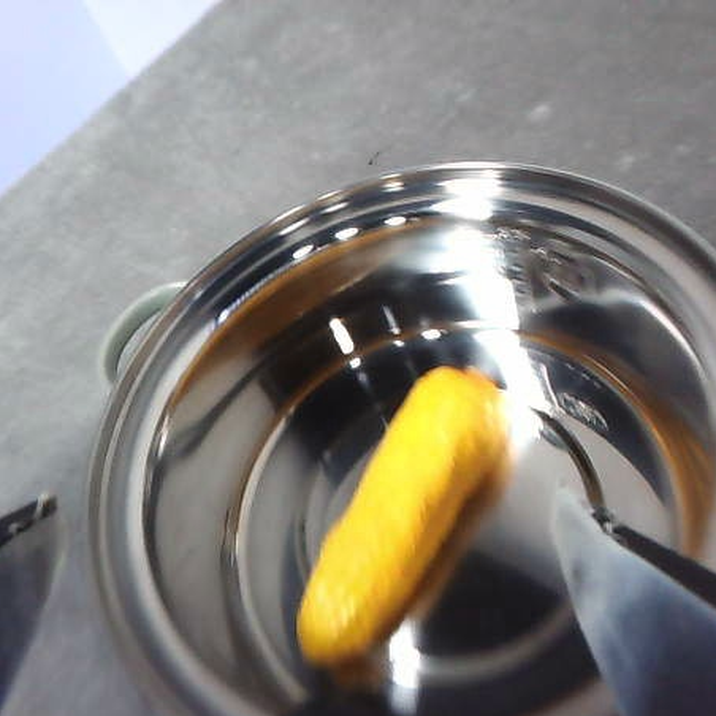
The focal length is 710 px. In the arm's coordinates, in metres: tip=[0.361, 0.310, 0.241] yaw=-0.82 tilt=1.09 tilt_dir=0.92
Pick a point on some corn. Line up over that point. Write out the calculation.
Corn: pixel (445, 439)
Where the gripper would land: below the image
Offset right in the image ≈ 0.016 m
Offset up in the image ≈ 0.097 m
Image right, in the arm's axes = (cos(yaw), sin(yaw)) = (cos(-0.82), sin(-0.82)) = (0.682, -0.731)
Image up, in the arm's axes = (-sin(yaw), cos(yaw)) = (0.731, 0.682)
Move = offset right × image right + offset up × image up = 0.016 × (0.682, -0.731) + 0.097 × (0.731, 0.682) = (0.082, 0.054) m
New position = tip + move = (0.361, 0.310) + (0.082, 0.054) = (0.443, 0.364) m
Distance to move = √(0.082² + 0.054²) = 0.098 m
Lined up already (within 0.02 m)? 0.098 ≥ 0.02, so no
